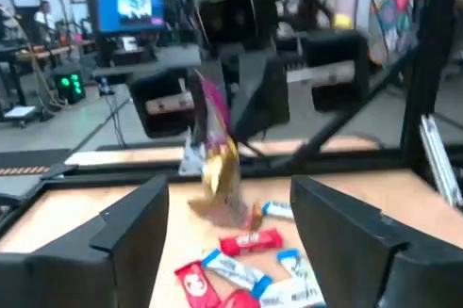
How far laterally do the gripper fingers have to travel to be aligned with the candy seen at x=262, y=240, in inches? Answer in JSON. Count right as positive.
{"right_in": 2.8}
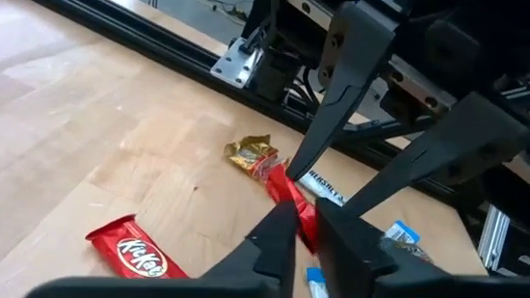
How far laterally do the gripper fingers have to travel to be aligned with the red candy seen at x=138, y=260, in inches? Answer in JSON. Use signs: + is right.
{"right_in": -3.9}
